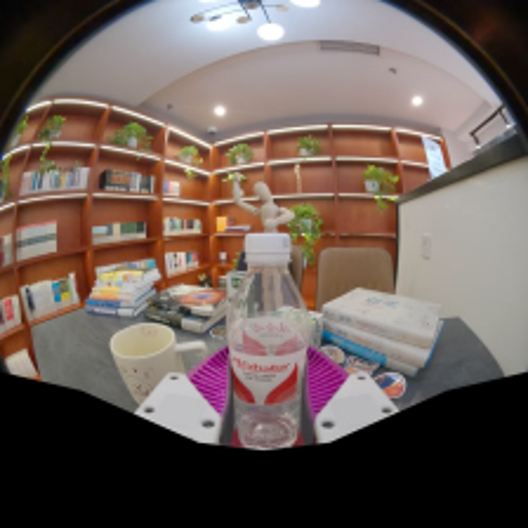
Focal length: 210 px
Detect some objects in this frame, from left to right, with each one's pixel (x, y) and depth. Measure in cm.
- stack of books: [109, 180], 127.7 cm
- stack of books: [123, 288], 53.1 cm
- stack of books: [128, 229], 159.1 cm
- white mug: [142, 354], 22.8 cm
- stack of books: [177, 262], 223.5 cm
- green potted plant: [239, 154], 229.8 cm
- green potted plant: [307, 225], 213.7 cm
- green potted plant: [307, 144], 203.7 cm
- brown chair: [340, 269], 93.5 cm
- green potted plant: [380, 182], 182.5 cm
- round coaster: [392, 383], 22.6 cm
- white book: [397, 317], 30.3 cm
- stack of books: [401, 335], 26.1 cm

